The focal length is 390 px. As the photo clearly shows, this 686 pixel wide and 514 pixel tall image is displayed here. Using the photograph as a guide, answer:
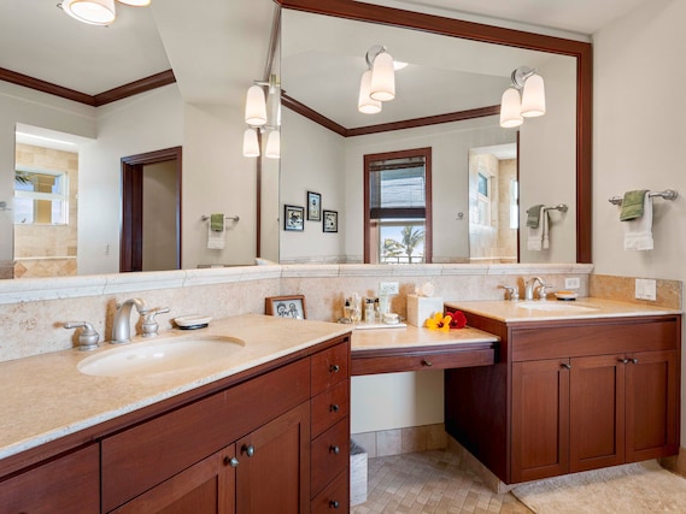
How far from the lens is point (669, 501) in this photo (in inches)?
71.8

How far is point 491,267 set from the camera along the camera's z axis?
7.83ft

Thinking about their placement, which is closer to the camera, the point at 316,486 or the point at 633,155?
the point at 316,486

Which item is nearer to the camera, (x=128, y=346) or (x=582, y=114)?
(x=128, y=346)

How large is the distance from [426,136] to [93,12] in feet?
5.52

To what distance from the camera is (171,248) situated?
1565 millimetres

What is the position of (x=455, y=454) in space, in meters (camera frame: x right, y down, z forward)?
(0.66, 1.16, 2.30)

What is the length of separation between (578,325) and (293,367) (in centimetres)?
145

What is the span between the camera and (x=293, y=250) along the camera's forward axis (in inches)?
85.2

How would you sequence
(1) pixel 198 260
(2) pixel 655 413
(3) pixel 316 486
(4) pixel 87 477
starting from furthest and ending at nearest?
(2) pixel 655 413, (1) pixel 198 260, (3) pixel 316 486, (4) pixel 87 477

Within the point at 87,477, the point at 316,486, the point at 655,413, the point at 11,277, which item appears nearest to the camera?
the point at 87,477

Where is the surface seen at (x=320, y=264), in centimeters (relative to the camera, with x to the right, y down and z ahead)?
(-13, 4, 218)

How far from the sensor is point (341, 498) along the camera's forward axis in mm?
1563

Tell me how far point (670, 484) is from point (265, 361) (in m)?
2.21

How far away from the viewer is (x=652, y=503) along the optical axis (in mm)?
1809

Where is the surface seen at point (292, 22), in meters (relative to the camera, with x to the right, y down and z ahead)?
(-0.27, -1.26, 2.10)

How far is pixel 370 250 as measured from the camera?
227 cm

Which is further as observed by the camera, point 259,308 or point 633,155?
point 633,155

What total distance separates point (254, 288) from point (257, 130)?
0.80 meters

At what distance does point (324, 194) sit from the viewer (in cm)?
225

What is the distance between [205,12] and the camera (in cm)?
172

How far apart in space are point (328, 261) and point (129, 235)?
1.06 meters

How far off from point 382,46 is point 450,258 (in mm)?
1287
